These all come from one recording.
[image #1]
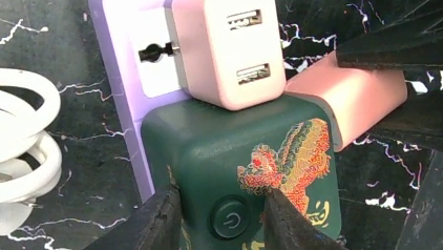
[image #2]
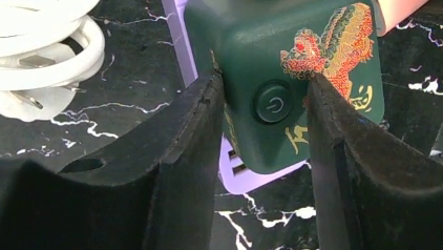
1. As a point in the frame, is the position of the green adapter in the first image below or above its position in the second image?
below
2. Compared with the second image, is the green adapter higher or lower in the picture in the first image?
lower
